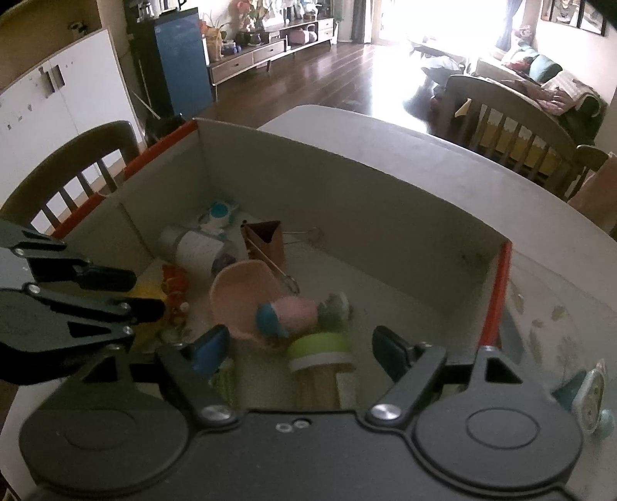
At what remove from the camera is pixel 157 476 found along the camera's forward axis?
36 mm

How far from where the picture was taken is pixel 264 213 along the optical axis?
27.6 cm

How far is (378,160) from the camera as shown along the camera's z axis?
0.35 metres

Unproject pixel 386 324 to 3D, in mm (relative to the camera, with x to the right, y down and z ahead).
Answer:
(68, 49, 225)

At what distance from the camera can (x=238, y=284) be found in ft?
0.69

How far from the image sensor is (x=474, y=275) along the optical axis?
0.579 feet

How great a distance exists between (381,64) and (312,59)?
0.84 metres

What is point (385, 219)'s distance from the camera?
196mm

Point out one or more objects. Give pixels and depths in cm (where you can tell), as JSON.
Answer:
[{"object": "tall blue cabinet", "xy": [183, 62], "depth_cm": 153.8}, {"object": "pale grey tabletop", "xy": [424, 153], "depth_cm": 36.5}, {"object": "glaring bright window", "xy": [435, 19]}, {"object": "cluttered sofa", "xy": [540, 84]}, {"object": "long low wooden sideboard", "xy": [266, 52], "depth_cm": 225.9}]

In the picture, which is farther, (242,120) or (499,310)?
(242,120)

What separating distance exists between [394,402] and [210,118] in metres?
2.34

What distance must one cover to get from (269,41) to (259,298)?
9.916 feet

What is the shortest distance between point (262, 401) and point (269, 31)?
3.17 meters

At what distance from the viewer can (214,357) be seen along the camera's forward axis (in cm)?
11.1

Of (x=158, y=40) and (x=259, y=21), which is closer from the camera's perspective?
(x=158, y=40)

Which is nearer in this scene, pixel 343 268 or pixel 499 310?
pixel 499 310

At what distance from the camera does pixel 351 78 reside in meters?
2.43

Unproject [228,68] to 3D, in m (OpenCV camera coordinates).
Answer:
(-0.631, -1.657, 1.969)
